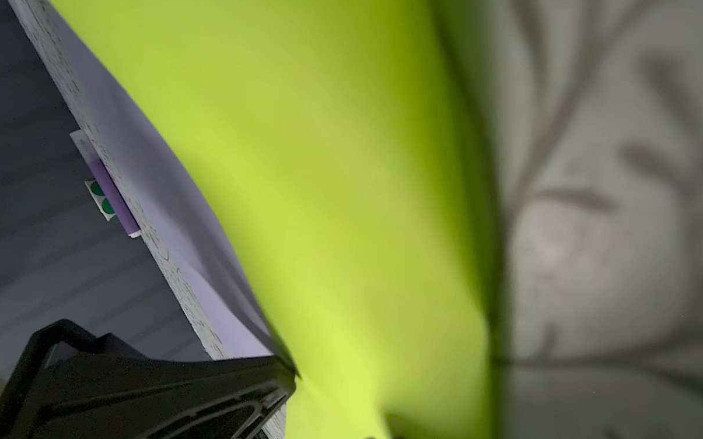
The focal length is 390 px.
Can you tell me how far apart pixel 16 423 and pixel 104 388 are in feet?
0.069

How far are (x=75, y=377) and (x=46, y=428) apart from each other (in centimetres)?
1.7

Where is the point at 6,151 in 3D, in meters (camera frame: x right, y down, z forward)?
(-0.442, -0.081, 0.558)

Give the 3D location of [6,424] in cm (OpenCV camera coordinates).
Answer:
(-10.6, 6.0, 13.0)

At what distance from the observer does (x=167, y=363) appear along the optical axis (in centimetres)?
12.8

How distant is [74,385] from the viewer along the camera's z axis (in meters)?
0.131

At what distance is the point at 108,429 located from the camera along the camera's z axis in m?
0.117

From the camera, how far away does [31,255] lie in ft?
1.936

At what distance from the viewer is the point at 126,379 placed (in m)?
0.127

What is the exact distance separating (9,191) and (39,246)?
76mm

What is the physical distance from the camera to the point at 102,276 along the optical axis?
0.643 metres

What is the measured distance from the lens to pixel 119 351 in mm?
182

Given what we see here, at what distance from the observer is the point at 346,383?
98mm

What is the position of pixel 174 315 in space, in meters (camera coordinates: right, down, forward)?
(-0.305, 0.157, 0.714)

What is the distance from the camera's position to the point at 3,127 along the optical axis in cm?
55.2
